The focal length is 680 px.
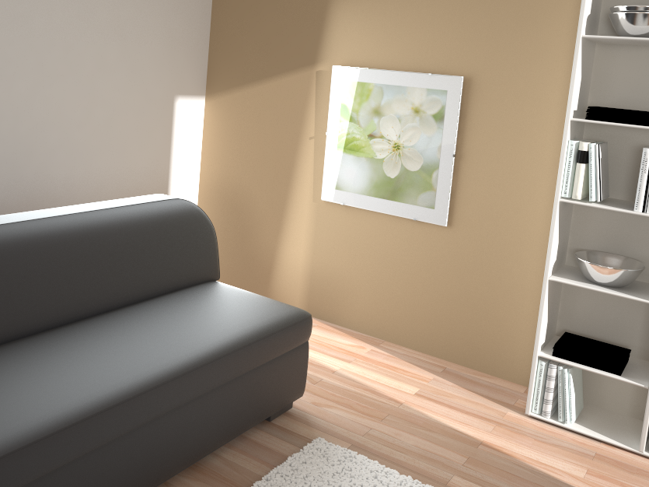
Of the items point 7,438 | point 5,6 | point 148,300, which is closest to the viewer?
point 7,438

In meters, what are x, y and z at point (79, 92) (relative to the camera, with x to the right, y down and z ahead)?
(-1.36, -0.83, 3.70)

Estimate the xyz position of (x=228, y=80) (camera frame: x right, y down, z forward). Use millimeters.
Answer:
(-640, -1075, 4432)

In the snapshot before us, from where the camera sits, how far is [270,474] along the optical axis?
2655 millimetres

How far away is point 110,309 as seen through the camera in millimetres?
2824

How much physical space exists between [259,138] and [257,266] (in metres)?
0.84

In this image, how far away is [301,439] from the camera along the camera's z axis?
298 cm

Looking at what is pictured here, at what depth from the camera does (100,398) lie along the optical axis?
7.10 feet

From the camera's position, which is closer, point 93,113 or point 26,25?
point 26,25

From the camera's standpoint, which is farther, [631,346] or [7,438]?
[631,346]

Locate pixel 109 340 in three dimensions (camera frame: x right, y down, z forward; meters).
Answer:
(-0.79, 0.35, 2.56)

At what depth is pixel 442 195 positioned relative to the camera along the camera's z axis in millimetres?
3739

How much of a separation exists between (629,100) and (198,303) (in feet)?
7.18

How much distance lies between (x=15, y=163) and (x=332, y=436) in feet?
6.83

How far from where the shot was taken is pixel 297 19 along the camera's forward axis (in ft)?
13.4

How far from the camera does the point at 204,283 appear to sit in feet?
10.8

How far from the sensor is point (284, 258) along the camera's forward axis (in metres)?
4.41

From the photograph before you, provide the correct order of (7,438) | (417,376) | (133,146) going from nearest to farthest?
(7,438) < (417,376) < (133,146)

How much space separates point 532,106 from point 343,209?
49.8 inches

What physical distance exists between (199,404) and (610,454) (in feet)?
5.93

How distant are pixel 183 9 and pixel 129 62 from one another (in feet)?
1.82

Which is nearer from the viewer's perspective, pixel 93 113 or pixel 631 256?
pixel 631 256

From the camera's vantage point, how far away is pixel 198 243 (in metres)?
3.31
